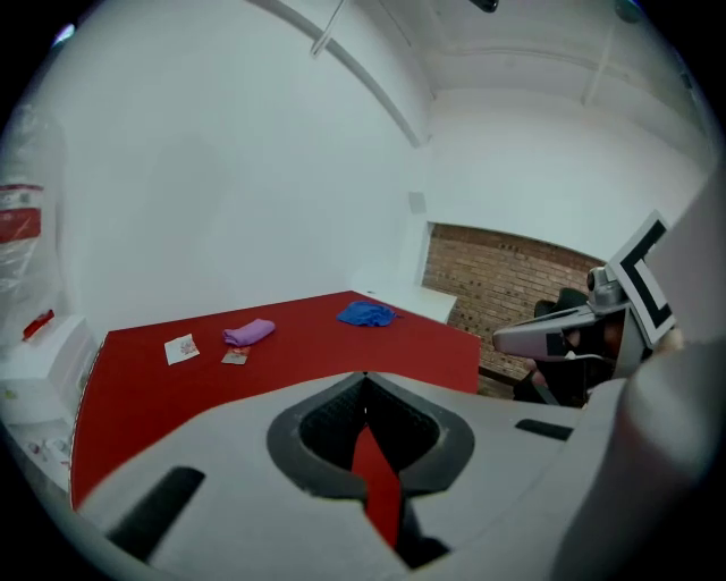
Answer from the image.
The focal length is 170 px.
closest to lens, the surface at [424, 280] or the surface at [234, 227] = the surface at [234, 227]
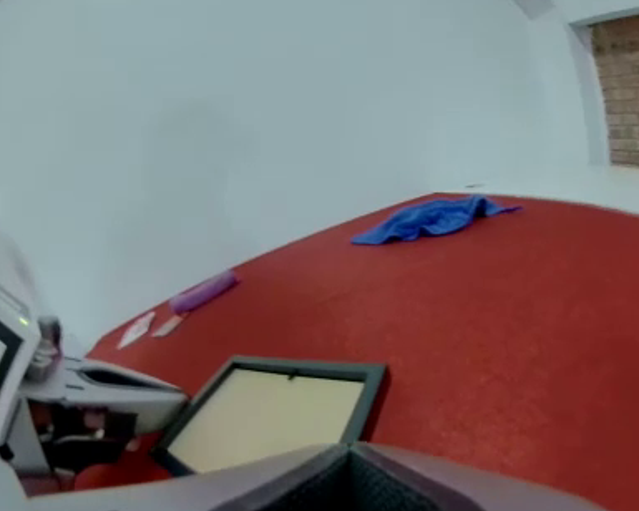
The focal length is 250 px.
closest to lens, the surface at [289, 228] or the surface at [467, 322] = the surface at [467, 322]
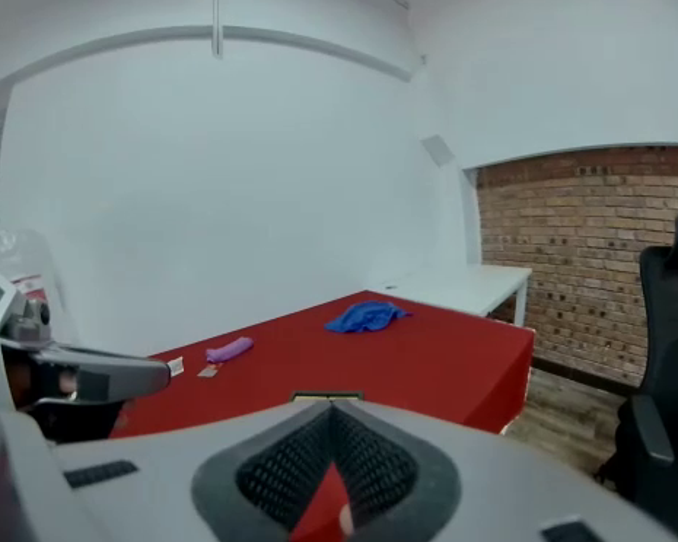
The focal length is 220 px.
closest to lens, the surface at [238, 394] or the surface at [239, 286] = the surface at [238, 394]
